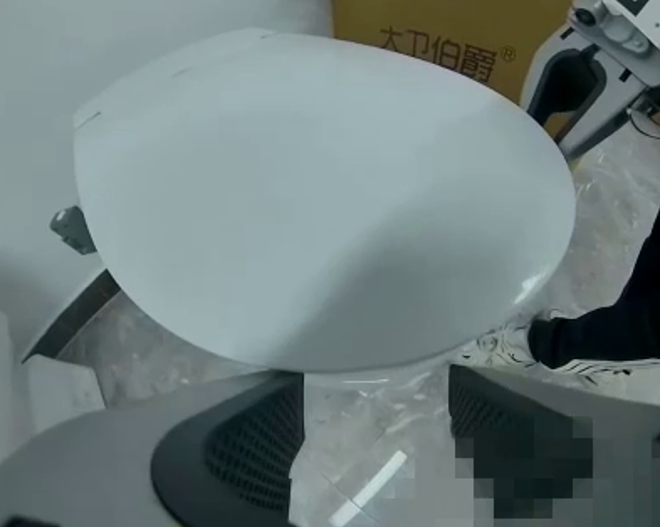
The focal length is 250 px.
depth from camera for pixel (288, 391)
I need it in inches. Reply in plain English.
Approximately 3.2 in.
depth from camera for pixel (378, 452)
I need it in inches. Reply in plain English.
Approximately 17.8 in.
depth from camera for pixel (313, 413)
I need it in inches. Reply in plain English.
Approximately 20.0 in.
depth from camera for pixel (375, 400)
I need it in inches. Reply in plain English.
Approximately 19.8 in.
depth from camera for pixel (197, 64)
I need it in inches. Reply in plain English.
Approximately 12.4 in.
